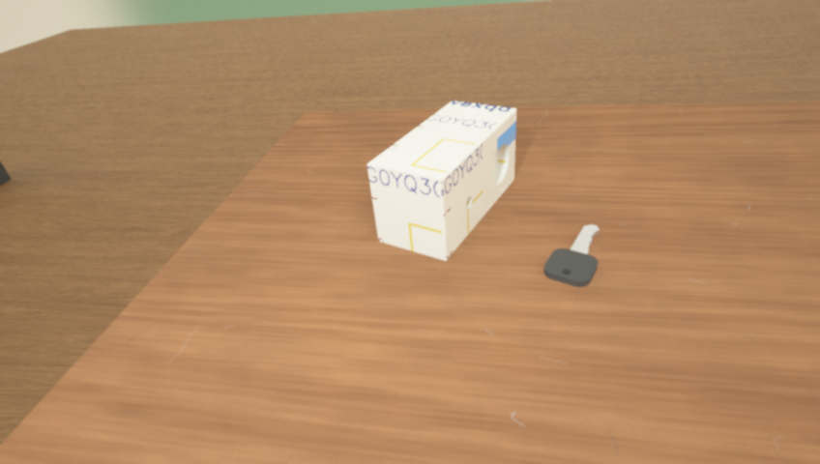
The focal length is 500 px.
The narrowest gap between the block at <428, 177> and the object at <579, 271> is 4.6 centimetres.
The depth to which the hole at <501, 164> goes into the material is 0.7 centimetres.
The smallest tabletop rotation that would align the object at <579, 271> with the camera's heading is 36°.
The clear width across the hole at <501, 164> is 2.3 centimetres.
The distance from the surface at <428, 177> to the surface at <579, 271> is 8.2 centimetres.
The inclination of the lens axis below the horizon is 34°.
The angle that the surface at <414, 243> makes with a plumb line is 0°.
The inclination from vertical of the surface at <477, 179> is 0°.
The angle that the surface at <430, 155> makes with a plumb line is 90°.
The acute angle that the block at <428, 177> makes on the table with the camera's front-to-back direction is 35°.
